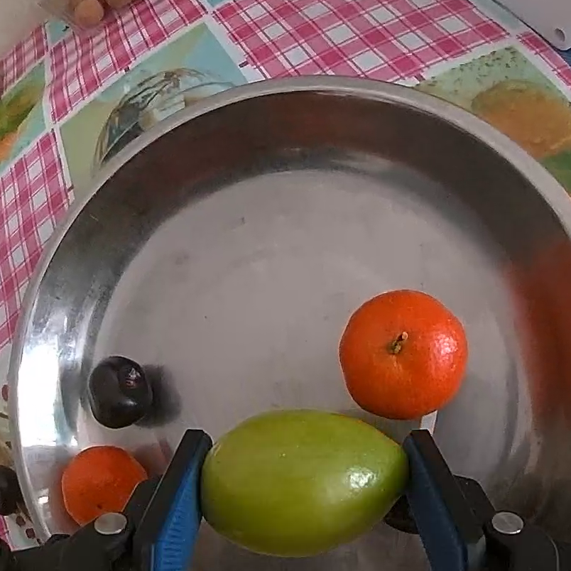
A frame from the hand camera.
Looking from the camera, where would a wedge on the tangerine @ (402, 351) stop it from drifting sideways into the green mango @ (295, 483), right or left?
left
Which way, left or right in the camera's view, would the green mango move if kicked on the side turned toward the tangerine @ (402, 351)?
left
